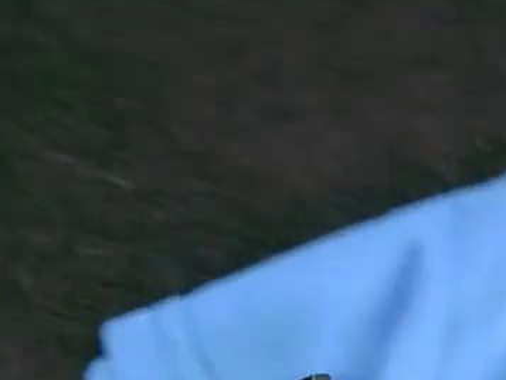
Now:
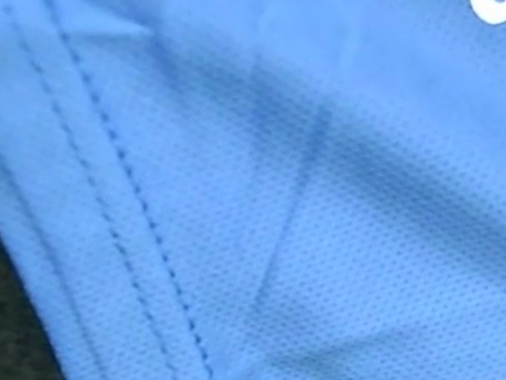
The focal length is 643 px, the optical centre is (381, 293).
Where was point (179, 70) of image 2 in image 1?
out of view
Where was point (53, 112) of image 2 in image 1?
out of view
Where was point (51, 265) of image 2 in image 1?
out of view
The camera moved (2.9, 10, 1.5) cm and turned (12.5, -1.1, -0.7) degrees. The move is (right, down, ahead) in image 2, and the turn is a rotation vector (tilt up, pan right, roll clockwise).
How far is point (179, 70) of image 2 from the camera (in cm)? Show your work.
In image 1: out of view, so can't triangulate
Depth by eye ≈ 12.5 cm
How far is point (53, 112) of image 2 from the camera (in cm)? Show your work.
In image 1: out of view, so can't triangulate
Depth by eye ≈ 12.3 cm
